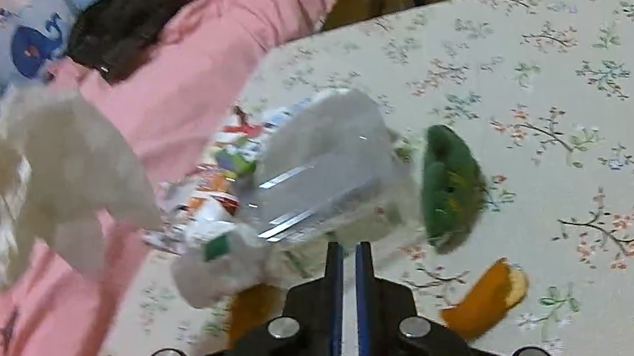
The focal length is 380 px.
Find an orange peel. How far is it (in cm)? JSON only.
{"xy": [489, 296], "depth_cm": 17.4}
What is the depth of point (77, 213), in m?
0.164
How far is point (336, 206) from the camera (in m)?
0.211
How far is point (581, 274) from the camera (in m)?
0.166
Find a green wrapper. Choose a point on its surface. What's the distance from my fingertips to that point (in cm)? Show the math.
Where the fingertips would meet: at (351, 268), depth ~ 12.9 cm
Green wrapper: at (450, 181), depth ~ 20.6 cm
Forward = object depth - fingertip depth = 20.6 - 12.9 = 7.7 cm
Right of the fingertips ~ 5.6 cm
Down from the fingertips ~ -2.7 cm
Distance = sqrt(forward**2 + right**2 + down**2) = sqrt(7.7**2 + 5.6**2 + (-2.7)**2) = 9.9 cm
